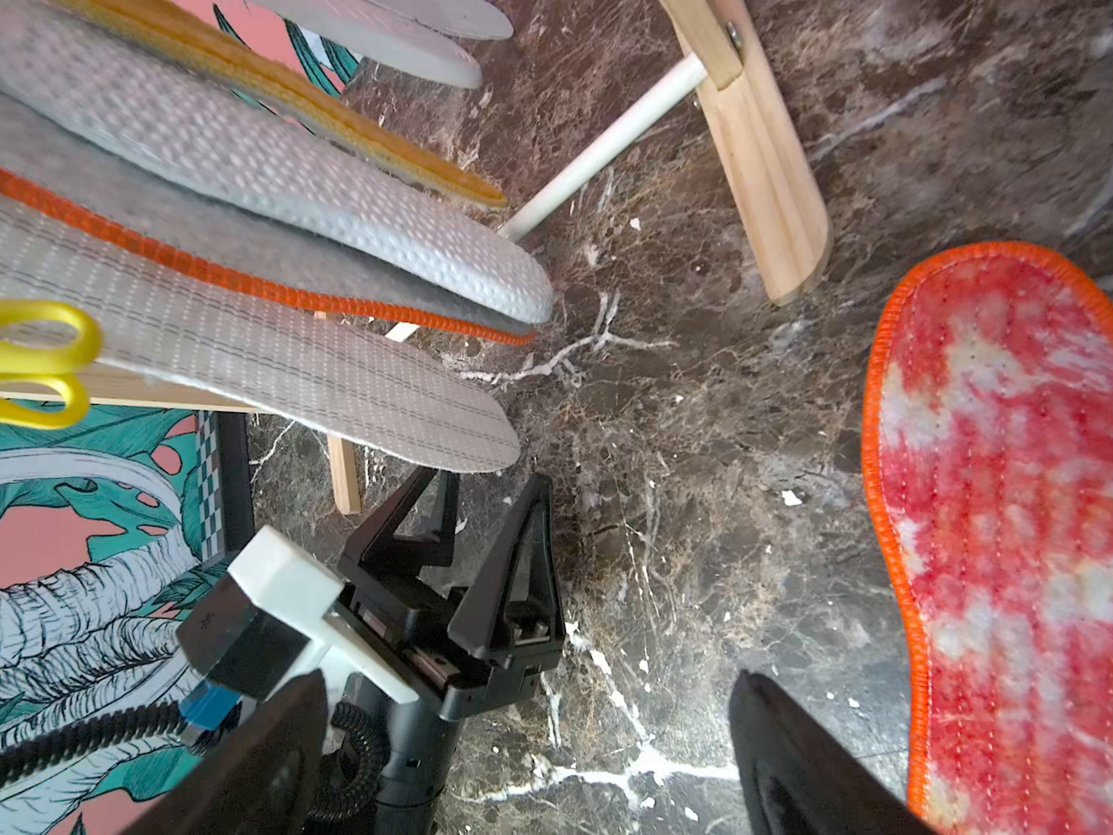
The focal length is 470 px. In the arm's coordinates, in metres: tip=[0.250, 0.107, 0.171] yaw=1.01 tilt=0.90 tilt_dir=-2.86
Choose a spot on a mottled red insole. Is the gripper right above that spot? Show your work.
Mottled red insole: at (1027, 474)
Spot straight below the gripper: (771, 574)
Error right in the image ≈ 0.082 m
Error up in the image ≈ 0.042 m
Image right, in the arm's axes = (cos(yaw), sin(yaw)) = (cos(1.01), sin(1.01)) = (0.532, 0.847)
Image up, in the arm's axes = (-sin(yaw), cos(yaw)) = (-0.847, 0.532)
Move = error right × image right + error up × image up = 0.082 × (0.532, 0.847) + 0.042 × (-0.847, 0.532) = (0.008, 0.092) m
Goal = tip + move = (0.250, 0.107) + (0.008, 0.092) = (0.258, 0.199) m
Length of the move = √(0.008² + 0.092²) = 0.092 m
Lined up (within 0.02 m)? 0.092 ≥ 0.02, so no
